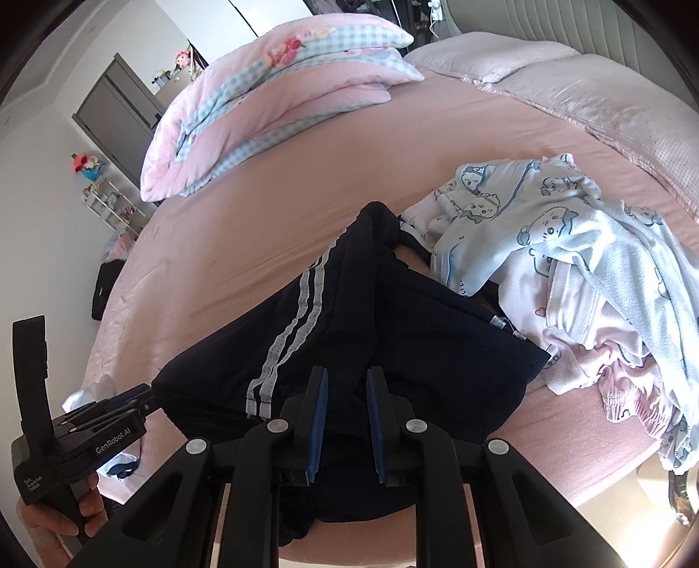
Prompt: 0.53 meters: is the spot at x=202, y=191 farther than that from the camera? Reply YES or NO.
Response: YES

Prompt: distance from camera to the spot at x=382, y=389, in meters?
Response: 0.097 meters

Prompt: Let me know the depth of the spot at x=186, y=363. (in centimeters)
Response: 19.7 centimeters

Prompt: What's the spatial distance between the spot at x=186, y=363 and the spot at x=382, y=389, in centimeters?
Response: 18.3 centimeters

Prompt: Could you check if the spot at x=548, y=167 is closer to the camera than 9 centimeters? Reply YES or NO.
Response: NO

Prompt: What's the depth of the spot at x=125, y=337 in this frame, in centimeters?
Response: 49.2 centimeters

